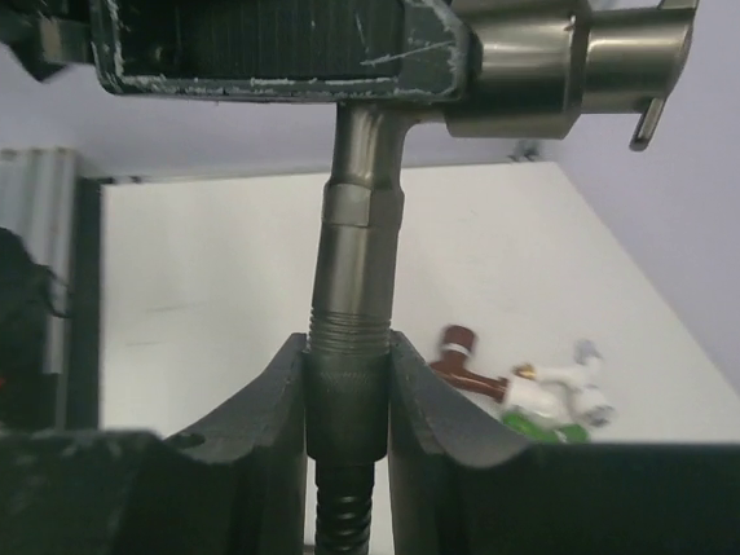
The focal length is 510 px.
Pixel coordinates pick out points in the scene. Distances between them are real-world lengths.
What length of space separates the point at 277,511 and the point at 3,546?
0.051 m

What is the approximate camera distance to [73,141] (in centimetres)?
66.7

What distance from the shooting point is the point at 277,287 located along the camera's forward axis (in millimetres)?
583

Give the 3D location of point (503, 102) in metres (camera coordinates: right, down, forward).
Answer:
(0.026, -0.034, 0.099)

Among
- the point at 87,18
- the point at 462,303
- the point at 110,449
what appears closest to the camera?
the point at 110,449

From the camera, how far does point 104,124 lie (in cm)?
66.3

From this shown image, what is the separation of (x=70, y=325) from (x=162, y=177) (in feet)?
0.887

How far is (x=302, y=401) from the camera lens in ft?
0.364

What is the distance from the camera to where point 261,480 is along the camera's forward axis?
0.063m

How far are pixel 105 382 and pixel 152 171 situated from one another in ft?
1.228

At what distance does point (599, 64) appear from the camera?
0.307 feet

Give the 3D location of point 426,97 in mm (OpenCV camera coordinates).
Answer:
(11, -35, 99)

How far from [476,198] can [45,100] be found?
59.0 centimetres

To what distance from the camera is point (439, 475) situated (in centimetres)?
5.8

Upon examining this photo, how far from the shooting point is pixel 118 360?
491 mm

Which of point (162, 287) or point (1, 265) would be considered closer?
point (1, 265)

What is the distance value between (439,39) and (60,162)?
2.305 feet

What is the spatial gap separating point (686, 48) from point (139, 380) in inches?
19.74

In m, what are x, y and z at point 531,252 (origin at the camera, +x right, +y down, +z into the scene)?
(0.222, -0.034, 0.703)

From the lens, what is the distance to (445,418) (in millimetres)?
86

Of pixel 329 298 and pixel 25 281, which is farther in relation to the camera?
pixel 25 281

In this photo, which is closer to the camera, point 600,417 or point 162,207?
point 600,417

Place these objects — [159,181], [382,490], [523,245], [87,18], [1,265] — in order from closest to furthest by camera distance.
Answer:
[87,18], [1,265], [382,490], [159,181], [523,245]
